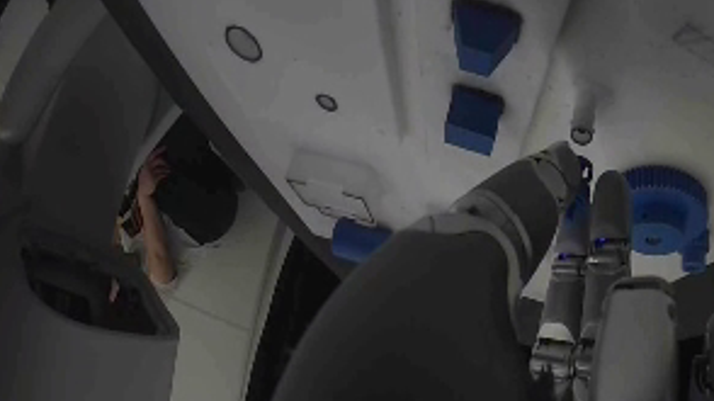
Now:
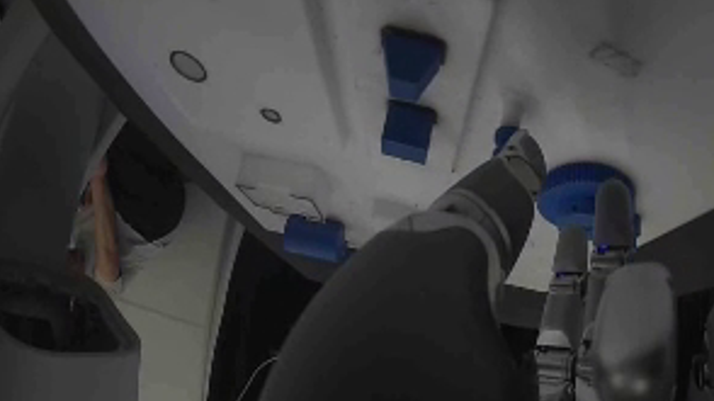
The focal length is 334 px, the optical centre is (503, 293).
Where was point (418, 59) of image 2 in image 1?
[491, 35]
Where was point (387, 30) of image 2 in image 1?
[459, 1]
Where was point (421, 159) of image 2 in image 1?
[486, 154]
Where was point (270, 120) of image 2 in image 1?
[325, 108]
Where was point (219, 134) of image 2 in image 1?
[271, 124]
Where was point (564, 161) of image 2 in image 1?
[638, 163]
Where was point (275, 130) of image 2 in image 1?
[330, 119]
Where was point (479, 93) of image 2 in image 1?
[551, 82]
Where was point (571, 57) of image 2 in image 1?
[653, 41]
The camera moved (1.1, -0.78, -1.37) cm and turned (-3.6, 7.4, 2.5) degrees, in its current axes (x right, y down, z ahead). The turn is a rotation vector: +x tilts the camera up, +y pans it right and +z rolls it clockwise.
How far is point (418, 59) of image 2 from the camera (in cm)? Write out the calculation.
In image 1: (491, 35)
Lens distortion: too large to triangulate
Depth by eye ≈ 10.2 cm
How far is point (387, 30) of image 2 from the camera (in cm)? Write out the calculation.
In image 1: (459, 1)
Lens distortion: too large to triangulate
Depth by eye ≈ 10.0 cm
